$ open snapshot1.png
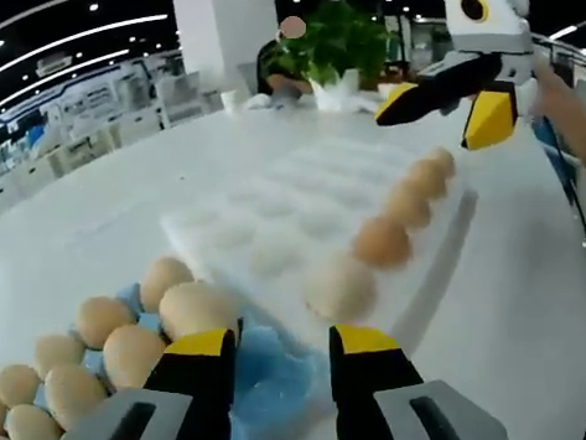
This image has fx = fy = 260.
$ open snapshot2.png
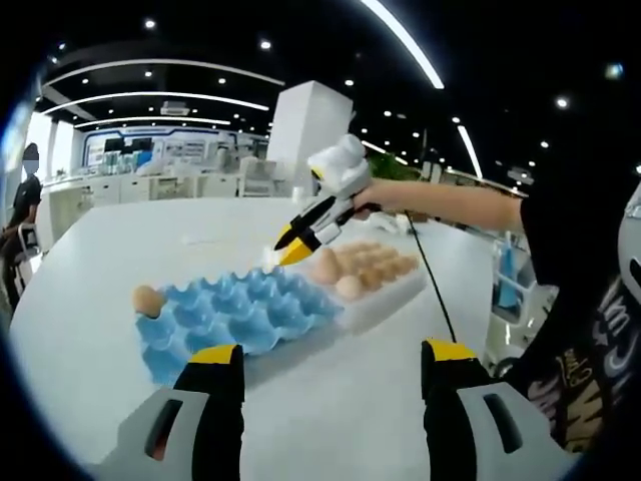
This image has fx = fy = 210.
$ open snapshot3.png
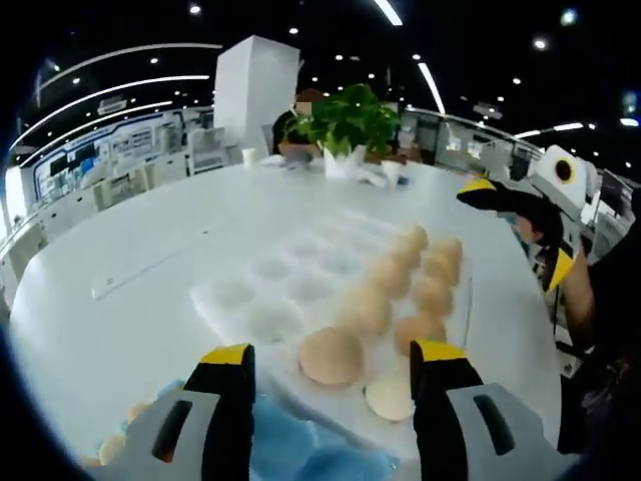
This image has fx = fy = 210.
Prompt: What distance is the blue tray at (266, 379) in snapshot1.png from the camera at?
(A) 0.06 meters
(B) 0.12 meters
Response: (B) 0.12 meters

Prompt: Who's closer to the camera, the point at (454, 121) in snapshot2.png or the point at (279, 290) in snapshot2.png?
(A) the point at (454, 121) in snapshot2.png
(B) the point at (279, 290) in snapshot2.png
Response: (B) the point at (279, 290) in snapshot2.png

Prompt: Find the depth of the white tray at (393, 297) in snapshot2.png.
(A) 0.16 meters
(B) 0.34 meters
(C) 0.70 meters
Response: (B) 0.34 meters

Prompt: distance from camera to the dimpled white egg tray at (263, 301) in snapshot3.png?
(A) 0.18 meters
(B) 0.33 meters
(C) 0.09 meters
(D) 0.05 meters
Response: (A) 0.18 meters

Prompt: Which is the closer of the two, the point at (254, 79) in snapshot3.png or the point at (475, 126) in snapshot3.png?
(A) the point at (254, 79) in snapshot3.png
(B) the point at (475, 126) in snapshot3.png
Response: (A) the point at (254, 79) in snapshot3.png

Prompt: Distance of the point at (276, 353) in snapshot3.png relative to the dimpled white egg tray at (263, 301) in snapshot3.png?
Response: 0.06 meters.

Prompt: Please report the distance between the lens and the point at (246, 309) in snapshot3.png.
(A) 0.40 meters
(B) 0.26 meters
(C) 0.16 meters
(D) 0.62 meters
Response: (C) 0.16 meters

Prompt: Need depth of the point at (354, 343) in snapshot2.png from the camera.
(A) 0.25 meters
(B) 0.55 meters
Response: (A) 0.25 meters

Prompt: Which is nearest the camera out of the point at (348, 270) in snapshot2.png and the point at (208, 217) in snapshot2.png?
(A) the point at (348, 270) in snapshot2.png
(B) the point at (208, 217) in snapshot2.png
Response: (A) the point at (348, 270) in snapshot2.png

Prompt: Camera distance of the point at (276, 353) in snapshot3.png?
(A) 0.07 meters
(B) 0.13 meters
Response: (B) 0.13 meters

